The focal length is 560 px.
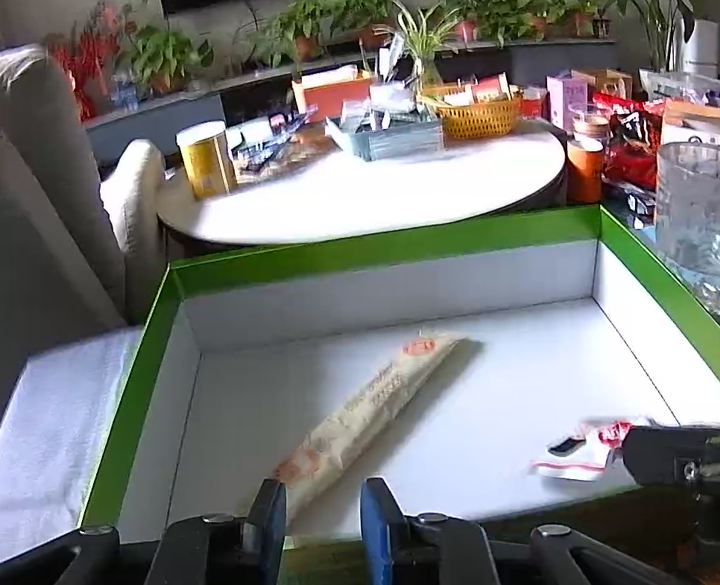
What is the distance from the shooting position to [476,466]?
0.256 metres

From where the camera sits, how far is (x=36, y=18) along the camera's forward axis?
1.951 metres

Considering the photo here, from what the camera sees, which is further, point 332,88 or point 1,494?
point 332,88

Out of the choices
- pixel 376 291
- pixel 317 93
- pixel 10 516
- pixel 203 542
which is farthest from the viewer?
pixel 317 93

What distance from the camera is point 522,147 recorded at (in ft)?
3.182

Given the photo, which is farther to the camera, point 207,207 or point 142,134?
point 142,134

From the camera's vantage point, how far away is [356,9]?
2.241 m

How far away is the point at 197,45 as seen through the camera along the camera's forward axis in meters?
2.237

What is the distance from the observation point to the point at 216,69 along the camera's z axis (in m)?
2.287

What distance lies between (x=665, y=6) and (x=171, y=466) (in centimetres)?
339.4

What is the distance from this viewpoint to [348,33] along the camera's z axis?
90.46 inches

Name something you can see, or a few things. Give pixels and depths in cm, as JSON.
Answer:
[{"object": "long snack stick", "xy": [379, 413], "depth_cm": 28.2}]

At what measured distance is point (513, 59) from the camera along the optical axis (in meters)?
2.473

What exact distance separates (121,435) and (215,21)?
2437 mm

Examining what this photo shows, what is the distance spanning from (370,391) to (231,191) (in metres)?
0.721

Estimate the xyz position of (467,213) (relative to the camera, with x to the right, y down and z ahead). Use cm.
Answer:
(14.5, -10.8, 74.3)

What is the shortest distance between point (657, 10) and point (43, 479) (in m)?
3.317

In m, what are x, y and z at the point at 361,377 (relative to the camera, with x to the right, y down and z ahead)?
(0.001, 0.050, 0.325)
